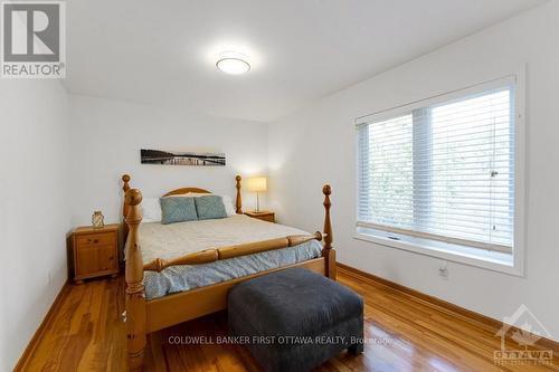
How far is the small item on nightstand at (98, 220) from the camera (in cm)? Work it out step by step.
Endpoints: (98, 210), (98, 228)
Actual span ≈ 22.6 cm
Span in pixels = 228 - 210 = 18 px
Focal length ≈ 240 px
Distance from the camera = focal length * actual span / span in pixels = 240 * 22.6 / 18 = 301.3 cm
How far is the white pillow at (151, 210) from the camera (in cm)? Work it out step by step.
Endpoints: (151, 197), (151, 222)
Actual span ≈ 33.9 cm
Span in pixels = 222 - 197 = 25 px
Distance from the camera = focal length * actual span / span in pixels = 240 * 33.9 / 25 = 325.4 cm
